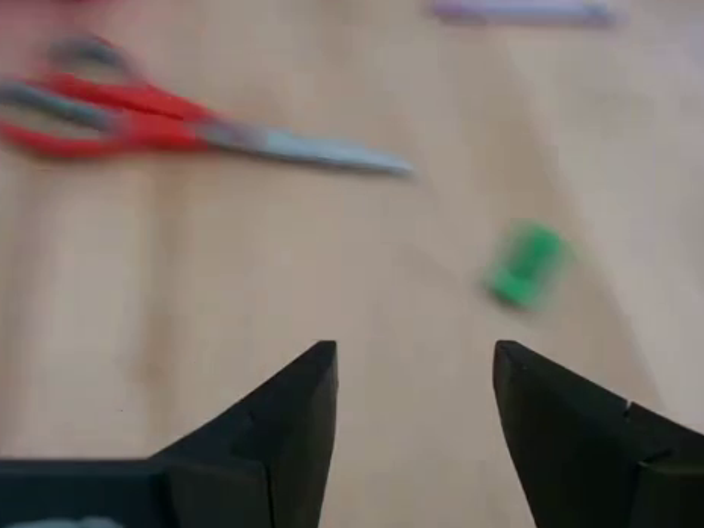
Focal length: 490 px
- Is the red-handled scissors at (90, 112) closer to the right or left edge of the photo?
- Left
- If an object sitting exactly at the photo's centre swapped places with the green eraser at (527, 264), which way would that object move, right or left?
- Right
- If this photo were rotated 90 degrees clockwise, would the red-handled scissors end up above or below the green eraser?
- Above
